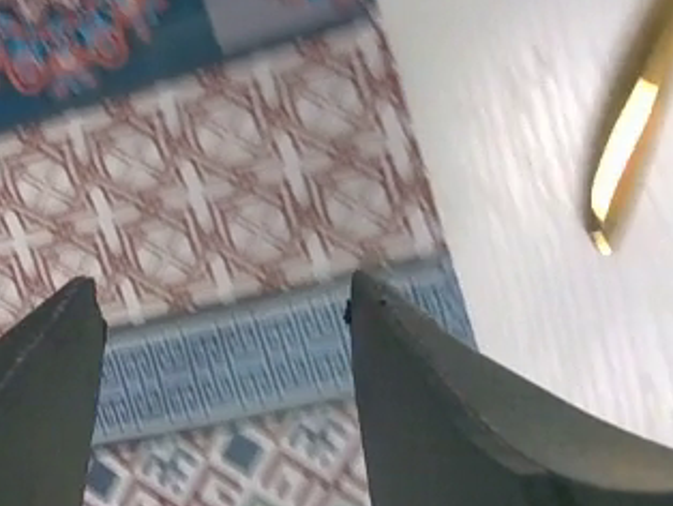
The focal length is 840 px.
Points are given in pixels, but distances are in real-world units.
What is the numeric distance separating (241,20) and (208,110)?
0.113 ft

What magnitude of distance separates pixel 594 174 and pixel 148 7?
167mm

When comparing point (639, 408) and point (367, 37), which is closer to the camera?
point (367, 37)

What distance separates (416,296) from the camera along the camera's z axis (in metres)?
0.307

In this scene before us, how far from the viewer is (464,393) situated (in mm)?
95

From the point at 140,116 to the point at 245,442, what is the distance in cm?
13.3

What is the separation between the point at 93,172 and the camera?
0.310 m

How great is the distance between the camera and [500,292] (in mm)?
307

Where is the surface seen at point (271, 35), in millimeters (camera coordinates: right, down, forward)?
(-23, -77, 292)

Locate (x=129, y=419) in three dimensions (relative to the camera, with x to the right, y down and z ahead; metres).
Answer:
(-0.083, 0.067, 0.334)

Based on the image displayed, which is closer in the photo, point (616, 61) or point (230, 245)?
point (616, 61)

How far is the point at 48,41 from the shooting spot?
0.301m

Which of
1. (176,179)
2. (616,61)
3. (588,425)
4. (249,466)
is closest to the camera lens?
(588,425)

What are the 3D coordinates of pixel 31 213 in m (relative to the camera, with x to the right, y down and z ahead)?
(-0.120, -0.015, 0.317)

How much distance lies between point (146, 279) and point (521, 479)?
267 mm

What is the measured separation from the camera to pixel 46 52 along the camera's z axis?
0.302m

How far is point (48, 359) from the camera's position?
0.101 m

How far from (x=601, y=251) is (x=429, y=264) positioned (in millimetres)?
58

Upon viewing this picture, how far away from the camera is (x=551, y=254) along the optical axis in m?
0.302

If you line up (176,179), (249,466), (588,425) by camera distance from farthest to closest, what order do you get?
(249,466), (176,179), (588,425)

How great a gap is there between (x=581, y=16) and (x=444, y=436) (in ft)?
0.749

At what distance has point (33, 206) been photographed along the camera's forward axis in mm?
316
